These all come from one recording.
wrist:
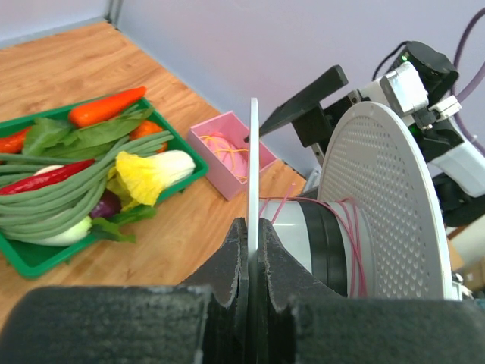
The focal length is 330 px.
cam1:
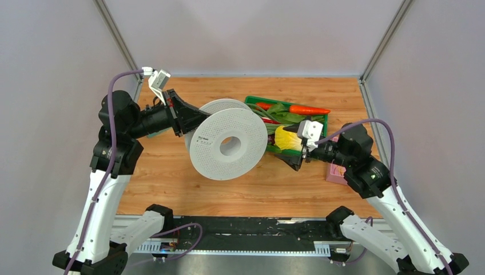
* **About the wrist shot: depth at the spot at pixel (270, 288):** 3 in
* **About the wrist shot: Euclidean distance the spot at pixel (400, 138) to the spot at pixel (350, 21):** 27 in
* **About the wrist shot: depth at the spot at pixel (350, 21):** 28 in
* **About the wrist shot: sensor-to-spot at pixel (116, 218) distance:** 20 in
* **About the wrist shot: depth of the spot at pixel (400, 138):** 5 in
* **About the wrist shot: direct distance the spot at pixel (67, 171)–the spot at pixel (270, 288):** 21 in
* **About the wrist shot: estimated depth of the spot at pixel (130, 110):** 27 in
